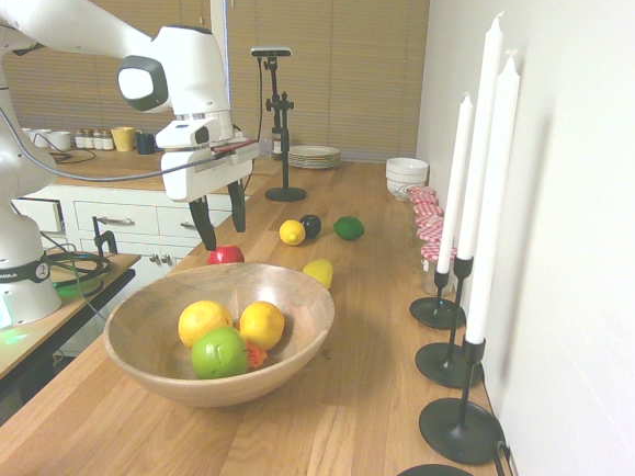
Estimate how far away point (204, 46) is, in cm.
63.7
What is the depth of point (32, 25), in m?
0.703
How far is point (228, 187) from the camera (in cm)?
77.0
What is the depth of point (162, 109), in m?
0.702
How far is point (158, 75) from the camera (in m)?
0.644
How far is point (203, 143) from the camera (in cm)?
64.5
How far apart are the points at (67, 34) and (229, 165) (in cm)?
35.0
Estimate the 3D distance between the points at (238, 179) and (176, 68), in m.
0.213
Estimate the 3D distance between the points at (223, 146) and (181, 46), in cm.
15.7
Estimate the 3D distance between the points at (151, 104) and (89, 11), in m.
0.230
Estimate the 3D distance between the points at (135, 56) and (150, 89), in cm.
6.0
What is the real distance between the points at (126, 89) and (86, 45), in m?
0.176
